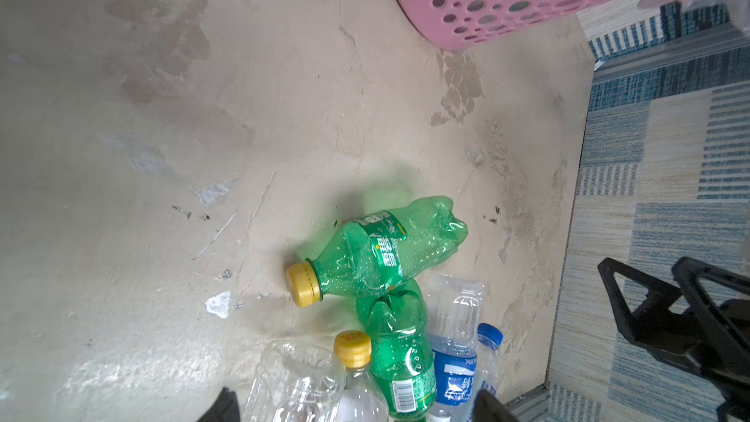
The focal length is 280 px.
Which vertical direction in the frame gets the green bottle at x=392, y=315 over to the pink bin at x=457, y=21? Up
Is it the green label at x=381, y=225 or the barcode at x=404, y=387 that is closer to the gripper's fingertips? The green label
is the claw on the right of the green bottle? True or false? False
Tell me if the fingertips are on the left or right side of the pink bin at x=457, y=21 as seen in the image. Left
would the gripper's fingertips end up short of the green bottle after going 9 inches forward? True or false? False
